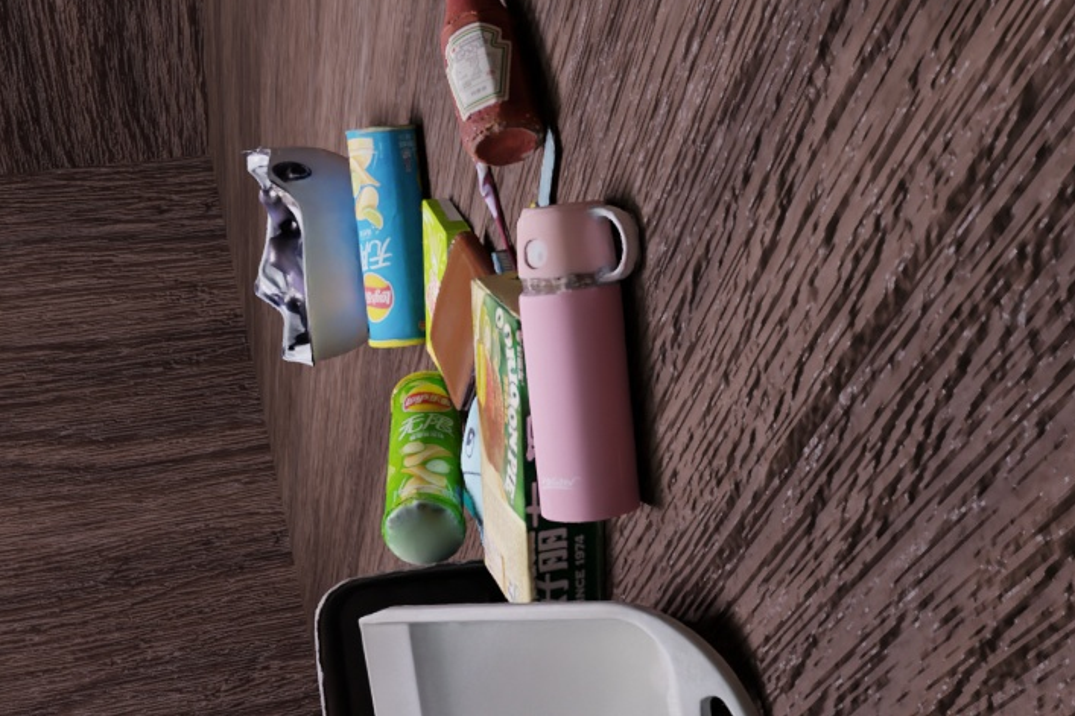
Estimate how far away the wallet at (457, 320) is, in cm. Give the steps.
Edge pixels: (479, 240), (449, 395)
True size parallel to the image plane ≈ 13.3 cm
Apparent size = √((479 - 449)² + (395 - 240)²) = 158 px
Focal length ≈ 1400 px
Depth = focal length × true size / apparent size = 1400 × 13.3 / 158 = 117.8 cm
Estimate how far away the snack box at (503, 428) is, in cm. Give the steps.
Edge pixels: (484, 276), (557, 601)
True size parallel to the image plane ≈ 24.1 cm
Apparent size = √((557 - 484)² + (601 - 276)²) = 333 px
Depth = focal length × true size / apparent size = 1400 × 24.1 / 333 = 101.3 cm
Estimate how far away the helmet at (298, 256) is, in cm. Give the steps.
Edge pixels: (290, 147), (313, 364)
True size parallel to the image plane ≈ 23.5 cm
Apparent size = √((313 - 290)² + (364 - 147)²) = 218 px
Depth = focal length × true size / apparent size = 1400 × 23.5 / 218 = 150.9 cm
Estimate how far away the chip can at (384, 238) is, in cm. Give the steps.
Edge pixels: (380, 127), (404, 347)
True size parallel to the image plane ≈ 21.8 cm
Apparent size = √((404 - 380)² + (347 - 127)²) = 221 px
Depth = focal length × true size / apparent size = 1400 × 21.8 / 221 = 138.1 cm
